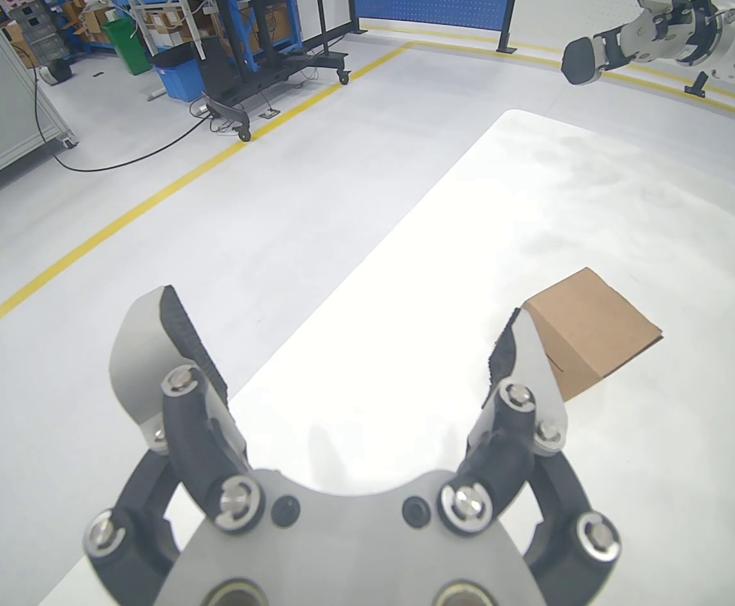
In this image, the depth of the point at x=186, y=76 is roughly 219 centimetres.
In this image, the depth of the point at x=68, y=583 is roughly 20 centimetres.
In this image, the depth of the point at x=64, y=40 is roughly 296 centimetres.
In this image, the depth of the point at x=589, y=0 is roughly 196 centimetres.
In this image, the depth of the point at x=157, y=5 is roughly 176 centimetres.
In this image, the depth of the point at x=373, y=417 is roughly 29 centimetres.
Measured point to point, the point at x=589, y=0 and the point at x=68, y=583 are 347 centimetres apart.
